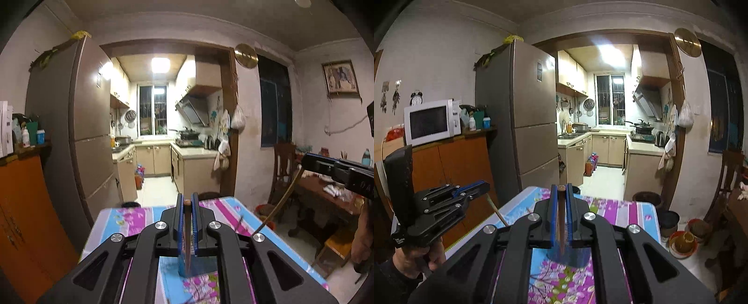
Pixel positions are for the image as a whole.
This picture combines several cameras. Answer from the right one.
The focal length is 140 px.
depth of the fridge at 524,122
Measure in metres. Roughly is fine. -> about 1.01 m
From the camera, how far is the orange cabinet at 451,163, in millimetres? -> about 739 mm
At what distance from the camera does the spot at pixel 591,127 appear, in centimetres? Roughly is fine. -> about 350 cm
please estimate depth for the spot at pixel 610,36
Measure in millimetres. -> about 1077 mm
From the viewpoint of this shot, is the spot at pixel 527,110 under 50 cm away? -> no
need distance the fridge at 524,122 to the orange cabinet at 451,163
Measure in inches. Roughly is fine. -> about 24 in
